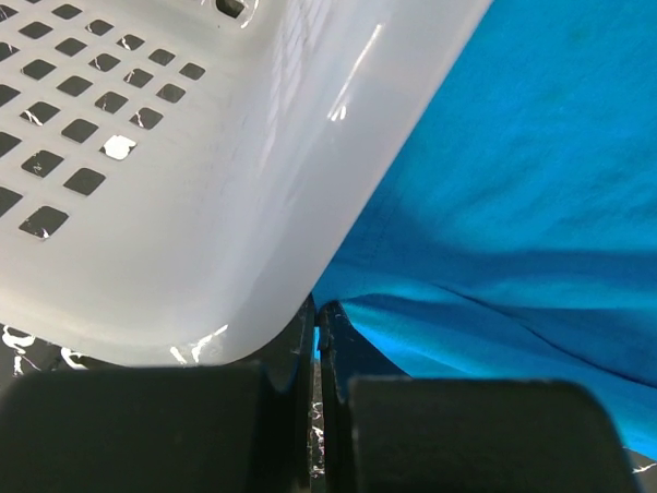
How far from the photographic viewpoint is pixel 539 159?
15.2 cm

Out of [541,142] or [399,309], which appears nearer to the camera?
[541,142]

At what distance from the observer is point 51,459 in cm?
2.9

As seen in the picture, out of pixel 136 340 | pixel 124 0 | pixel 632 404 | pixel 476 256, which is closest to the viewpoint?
pixel 632 404

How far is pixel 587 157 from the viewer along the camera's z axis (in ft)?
0.49

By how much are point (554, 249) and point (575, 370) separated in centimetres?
6.4

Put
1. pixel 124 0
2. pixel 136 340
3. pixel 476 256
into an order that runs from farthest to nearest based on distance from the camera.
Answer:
pixel 476 256
pixel 124 0
pixel 136 340

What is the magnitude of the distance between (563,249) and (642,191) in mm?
32

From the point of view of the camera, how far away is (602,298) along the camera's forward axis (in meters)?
0.17

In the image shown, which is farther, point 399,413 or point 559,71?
point 559,71

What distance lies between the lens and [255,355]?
0.09m

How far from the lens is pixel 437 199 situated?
16.8 centimetres

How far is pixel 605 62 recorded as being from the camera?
13.4cm

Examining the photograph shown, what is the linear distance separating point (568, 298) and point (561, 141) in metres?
0.07

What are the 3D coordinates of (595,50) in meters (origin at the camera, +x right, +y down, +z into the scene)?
(0.084, -0.061, 0.132)

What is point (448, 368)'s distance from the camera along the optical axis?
194mm

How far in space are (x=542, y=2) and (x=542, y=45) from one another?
12mm

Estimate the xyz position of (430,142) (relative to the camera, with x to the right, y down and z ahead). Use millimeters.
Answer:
(37, -38, 155)

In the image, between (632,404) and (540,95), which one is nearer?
(632,404)

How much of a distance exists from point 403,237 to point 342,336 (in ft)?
0.29

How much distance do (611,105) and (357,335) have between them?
0.385 ft

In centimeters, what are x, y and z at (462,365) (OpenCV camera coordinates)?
(5.8, 5.2, 18.6)

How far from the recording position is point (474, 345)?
0.18 m
